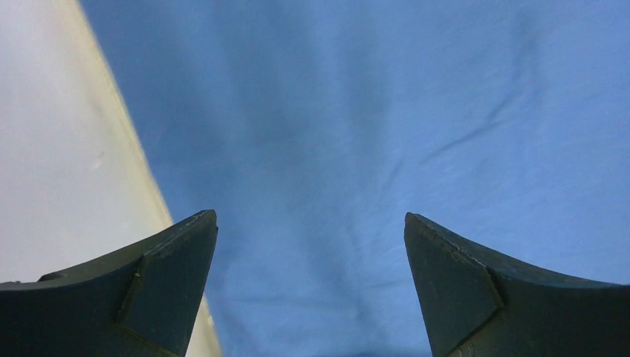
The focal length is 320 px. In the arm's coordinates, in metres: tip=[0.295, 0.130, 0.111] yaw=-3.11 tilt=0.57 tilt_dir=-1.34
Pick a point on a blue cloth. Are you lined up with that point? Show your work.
Blue cloth: at (333, 114)
Spot straight below the gripper: (326, 165)
Gap right in the image ≈ 0.004 m
Gap up in the image ≈ 0.037 m
Image right, in the arm's axes = (cos(yaw), sin(yaw)) = (cos(-3.11), sin(-3.11)) = (-1.000, -0.032)
Image up, in the arm's axes = (-sin(yaw), cos(yaw)) = (0.032, -1.000)
Move = gap right × image right + gap up × image up = 0.004 × (-1.000, -0.032) + 0.037 × (0.032, -1.000) = (-0.003, -0.037) m
Goal = tip + move = (0.295, 0.130) + (-0.003, -0.037) = (0.292, 0.093) m
Length of the move = √((-0.003)² + (-0.037)²) = 0.037 m
Lined up (within 0.02 m)? 0.037 ≥ 0.02, so no
